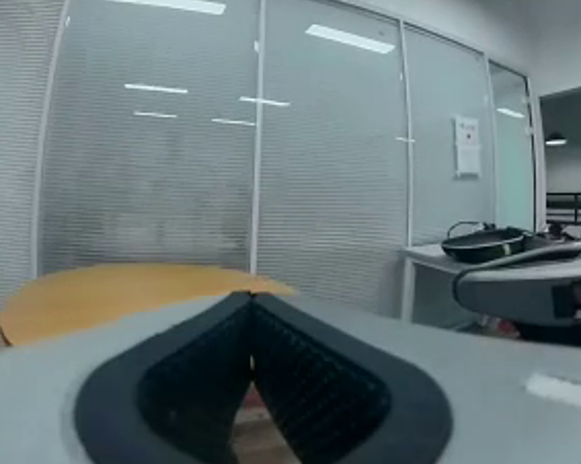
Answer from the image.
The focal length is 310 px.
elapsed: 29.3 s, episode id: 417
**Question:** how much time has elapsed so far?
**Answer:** 29.3 s have elapsed.

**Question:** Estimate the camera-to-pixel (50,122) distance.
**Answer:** around 115 cm

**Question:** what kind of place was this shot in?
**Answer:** It looks like an indoor office or lab space with glass partition walls.

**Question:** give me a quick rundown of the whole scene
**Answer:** A dark gripper fills the bottom of the frame, with a curved wooden surface behind it on the left. On the right there's a black pan-like object on a white table, with a grey and black piece of equipment in front of it. Tall glass panels with horizontal stripes and light reflections run across the back.

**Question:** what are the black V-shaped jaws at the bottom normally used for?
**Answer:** gripping and picking up objects

